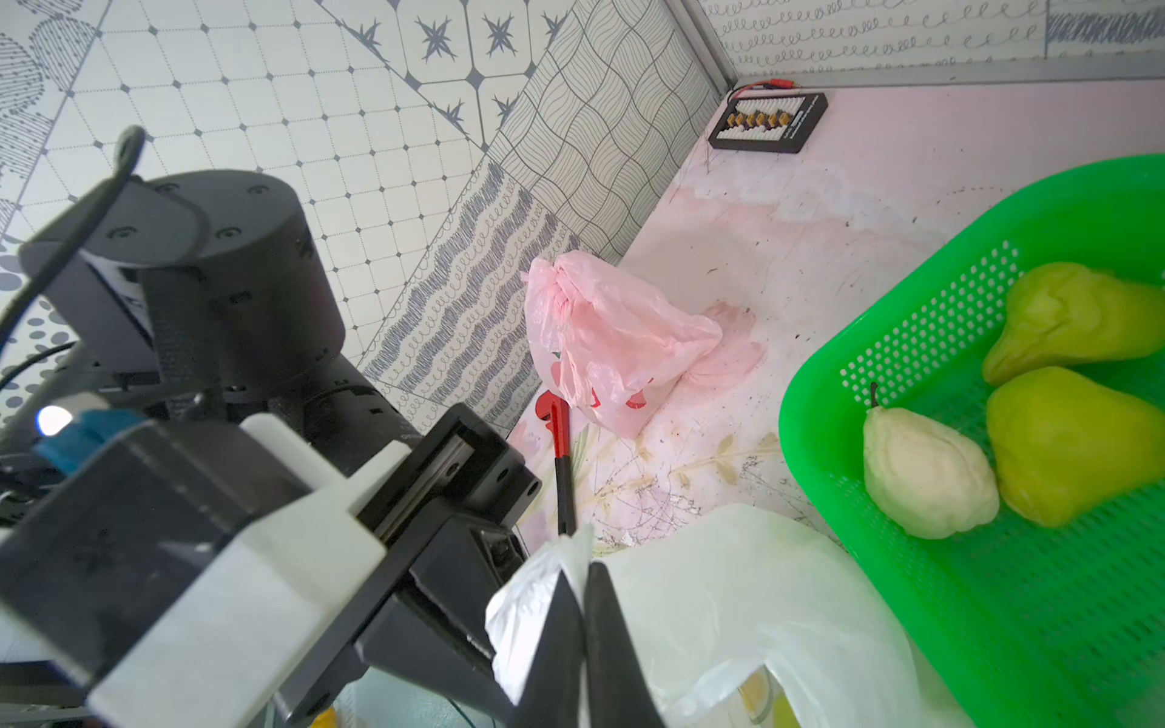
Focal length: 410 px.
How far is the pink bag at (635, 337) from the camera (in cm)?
43.5
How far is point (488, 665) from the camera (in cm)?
12.7
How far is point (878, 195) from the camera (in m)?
0.422
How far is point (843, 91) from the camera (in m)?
0.495
